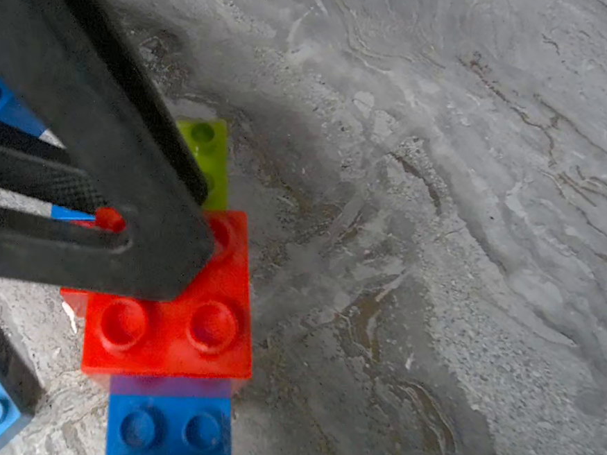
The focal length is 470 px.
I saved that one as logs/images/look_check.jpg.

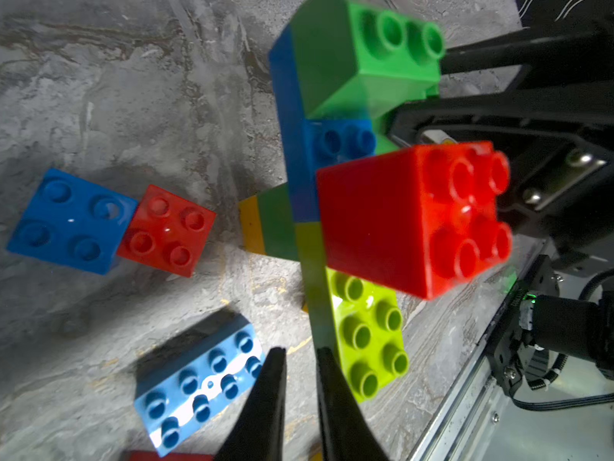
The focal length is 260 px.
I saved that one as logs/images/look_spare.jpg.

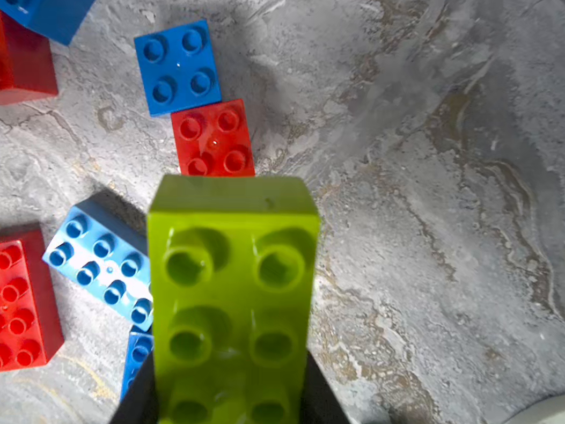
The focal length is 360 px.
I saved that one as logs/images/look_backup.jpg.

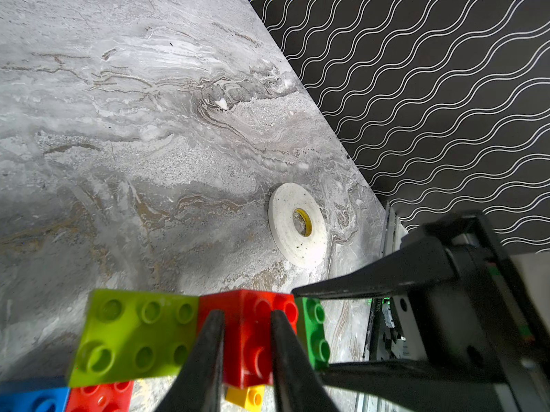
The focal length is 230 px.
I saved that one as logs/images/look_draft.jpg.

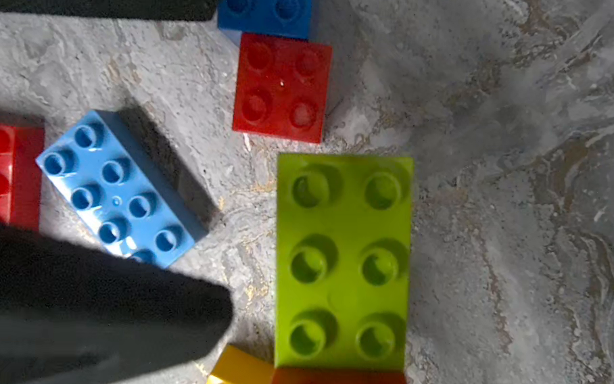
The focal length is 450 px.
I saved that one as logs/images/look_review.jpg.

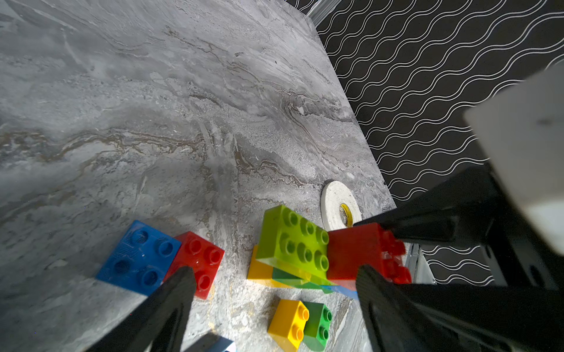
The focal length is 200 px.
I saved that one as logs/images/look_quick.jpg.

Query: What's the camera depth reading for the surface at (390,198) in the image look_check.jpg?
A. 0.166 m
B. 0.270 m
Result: B.
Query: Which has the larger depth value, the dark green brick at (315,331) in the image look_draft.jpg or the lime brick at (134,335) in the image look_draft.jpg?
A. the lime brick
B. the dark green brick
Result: B.
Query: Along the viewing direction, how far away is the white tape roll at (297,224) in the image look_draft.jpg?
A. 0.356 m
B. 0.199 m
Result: A.
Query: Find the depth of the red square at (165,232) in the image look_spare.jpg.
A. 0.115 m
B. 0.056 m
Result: A.
